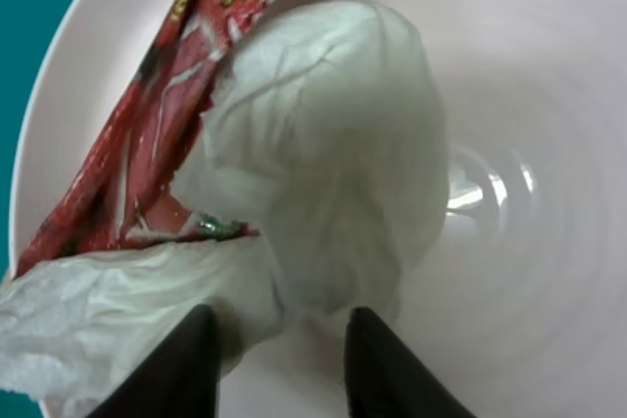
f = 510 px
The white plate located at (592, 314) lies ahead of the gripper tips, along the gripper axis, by 1.2 cm.
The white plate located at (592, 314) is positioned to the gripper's right.
